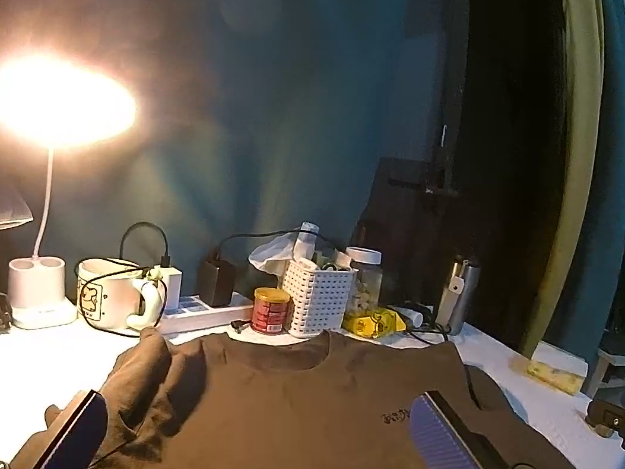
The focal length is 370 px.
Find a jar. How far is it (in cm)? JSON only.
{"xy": [366, 260], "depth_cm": 60.2}
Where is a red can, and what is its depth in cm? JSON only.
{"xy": [270, 306], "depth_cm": 56.6}
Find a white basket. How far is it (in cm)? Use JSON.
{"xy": [320, 292], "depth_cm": 57.0}
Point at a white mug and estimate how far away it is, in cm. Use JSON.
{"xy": [108, 303], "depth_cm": 47.4}
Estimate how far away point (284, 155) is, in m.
0.53
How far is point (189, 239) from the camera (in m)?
0.56
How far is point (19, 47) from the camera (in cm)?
31.5
